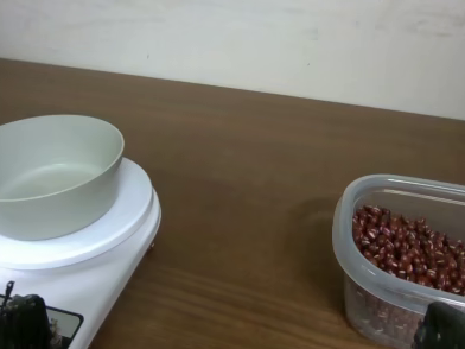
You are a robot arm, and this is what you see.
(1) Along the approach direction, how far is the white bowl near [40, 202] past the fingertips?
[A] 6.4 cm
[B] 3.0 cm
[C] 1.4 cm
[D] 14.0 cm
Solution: D
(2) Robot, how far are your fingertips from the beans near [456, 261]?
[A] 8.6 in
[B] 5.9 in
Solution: A
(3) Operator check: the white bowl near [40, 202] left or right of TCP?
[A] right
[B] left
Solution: B
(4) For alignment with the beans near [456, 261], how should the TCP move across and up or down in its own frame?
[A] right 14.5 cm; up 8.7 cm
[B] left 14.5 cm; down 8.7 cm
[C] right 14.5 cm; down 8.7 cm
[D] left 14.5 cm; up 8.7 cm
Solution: C
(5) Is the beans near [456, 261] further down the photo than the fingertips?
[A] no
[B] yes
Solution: A
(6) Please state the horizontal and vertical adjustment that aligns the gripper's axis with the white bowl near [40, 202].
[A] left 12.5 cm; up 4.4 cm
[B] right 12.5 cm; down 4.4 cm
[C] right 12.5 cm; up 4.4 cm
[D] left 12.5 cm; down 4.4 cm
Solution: D
